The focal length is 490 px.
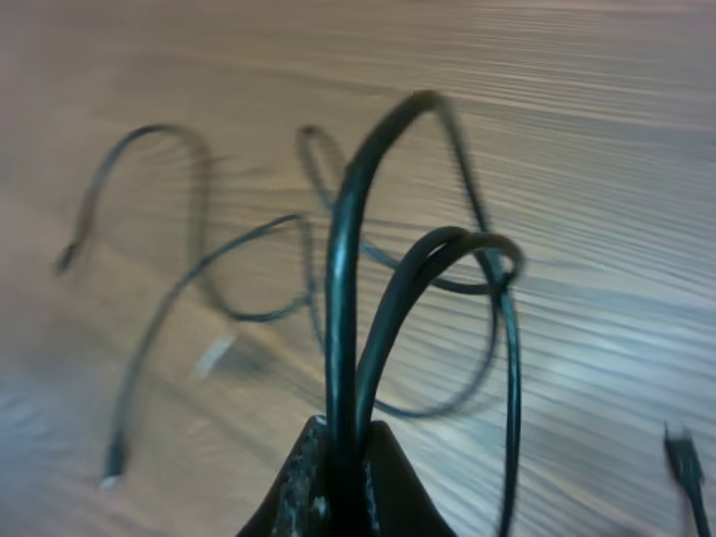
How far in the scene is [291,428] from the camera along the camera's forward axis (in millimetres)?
335

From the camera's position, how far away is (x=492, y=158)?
13.12 inches

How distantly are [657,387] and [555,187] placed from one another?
13.2cm

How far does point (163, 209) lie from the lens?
0.45 meters

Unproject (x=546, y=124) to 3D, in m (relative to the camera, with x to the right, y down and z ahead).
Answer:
(0.128, -0.097, 0.325)

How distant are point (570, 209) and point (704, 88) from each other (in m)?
0.11

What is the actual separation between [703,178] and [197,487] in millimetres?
389

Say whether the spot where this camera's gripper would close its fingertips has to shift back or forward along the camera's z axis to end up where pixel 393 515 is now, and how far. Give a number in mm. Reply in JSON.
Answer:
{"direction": "back", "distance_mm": 34}

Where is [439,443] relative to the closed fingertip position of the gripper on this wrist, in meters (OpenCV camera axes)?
(0.049, 0.072, 0.199)

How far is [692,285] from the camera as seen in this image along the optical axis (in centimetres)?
26.5

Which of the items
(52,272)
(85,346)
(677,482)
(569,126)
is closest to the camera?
(677,482)

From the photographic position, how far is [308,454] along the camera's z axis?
0.251 ft

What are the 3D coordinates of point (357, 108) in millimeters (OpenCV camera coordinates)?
(0, -130, 392)

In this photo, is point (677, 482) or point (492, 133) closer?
point (677, 482)

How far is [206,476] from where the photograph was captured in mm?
350

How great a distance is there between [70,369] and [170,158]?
8.37 inches

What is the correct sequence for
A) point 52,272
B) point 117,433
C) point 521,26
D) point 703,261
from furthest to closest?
point 52,272 → point 117,433 → point 521,26 → point 703,261

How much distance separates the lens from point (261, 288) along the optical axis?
14.87 inches

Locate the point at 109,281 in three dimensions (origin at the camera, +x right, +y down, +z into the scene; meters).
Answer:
(-0.229, 0.012, 0.446)

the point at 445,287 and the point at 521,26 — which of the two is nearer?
the point at 445,287

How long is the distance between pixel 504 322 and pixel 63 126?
53.3 cm

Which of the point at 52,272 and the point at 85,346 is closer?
the point at 85,346

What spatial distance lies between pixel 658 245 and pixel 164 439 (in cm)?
36.7

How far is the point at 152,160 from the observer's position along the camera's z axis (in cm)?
47.1

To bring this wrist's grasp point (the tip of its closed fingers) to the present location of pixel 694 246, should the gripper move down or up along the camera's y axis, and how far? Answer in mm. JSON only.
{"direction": "up", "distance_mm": 47}

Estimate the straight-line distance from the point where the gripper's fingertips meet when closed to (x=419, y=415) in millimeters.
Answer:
220

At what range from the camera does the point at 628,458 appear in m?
0.26
